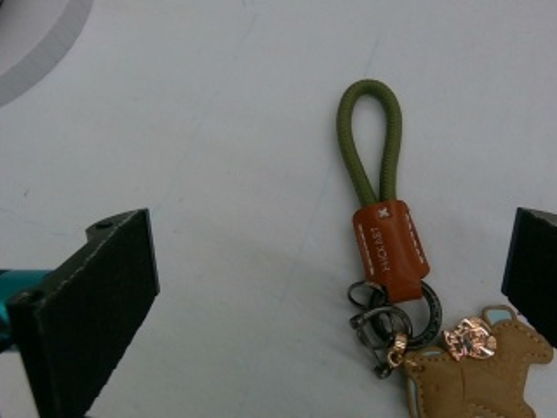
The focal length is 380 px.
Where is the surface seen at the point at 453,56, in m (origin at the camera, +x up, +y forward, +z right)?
(0.076, 0.185, 0.087)

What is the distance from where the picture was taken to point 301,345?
152mm

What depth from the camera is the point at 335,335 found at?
0.15 m

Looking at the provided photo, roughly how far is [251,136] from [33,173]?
11.9 centimetres

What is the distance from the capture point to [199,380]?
0.507ft

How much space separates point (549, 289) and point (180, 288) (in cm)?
13.7

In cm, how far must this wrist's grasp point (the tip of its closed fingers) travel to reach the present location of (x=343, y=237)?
5.5

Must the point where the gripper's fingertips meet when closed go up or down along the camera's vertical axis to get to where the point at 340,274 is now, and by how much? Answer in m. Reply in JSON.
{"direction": "down", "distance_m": 0.021}

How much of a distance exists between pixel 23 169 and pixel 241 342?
151 millimetres

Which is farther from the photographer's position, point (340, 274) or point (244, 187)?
point (244, 187)

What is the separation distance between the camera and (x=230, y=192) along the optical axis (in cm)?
18.0

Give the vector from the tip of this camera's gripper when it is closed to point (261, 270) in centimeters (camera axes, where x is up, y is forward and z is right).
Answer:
(-2.1, 5.3, -1.9)

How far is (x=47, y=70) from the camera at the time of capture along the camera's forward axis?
0.23 m

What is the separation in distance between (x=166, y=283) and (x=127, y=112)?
0.10 m

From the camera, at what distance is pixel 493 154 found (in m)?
0.17

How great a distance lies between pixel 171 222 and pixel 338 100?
10.1 centimetres

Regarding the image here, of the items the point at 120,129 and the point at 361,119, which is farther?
the point at 120,129

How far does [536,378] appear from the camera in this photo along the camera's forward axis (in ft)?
0.44

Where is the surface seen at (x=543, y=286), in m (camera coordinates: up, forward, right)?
(-0.017, 0.079, 0.057)

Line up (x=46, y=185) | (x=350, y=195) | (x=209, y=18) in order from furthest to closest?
(x=209, y=18), (x=46, y=185), (x=350, y=195)

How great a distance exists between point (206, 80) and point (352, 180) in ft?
0.32

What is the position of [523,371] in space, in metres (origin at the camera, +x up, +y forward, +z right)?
(-0.059, 0.133, 0.088)

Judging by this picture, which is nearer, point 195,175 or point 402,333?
point 402,333

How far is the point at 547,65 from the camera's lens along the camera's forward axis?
0.17 meters

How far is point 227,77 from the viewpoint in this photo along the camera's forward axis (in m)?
0.20

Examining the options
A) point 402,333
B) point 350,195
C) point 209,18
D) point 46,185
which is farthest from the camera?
point 209,18

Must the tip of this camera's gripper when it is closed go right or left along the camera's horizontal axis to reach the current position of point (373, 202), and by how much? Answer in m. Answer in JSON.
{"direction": "right", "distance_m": 0.028}
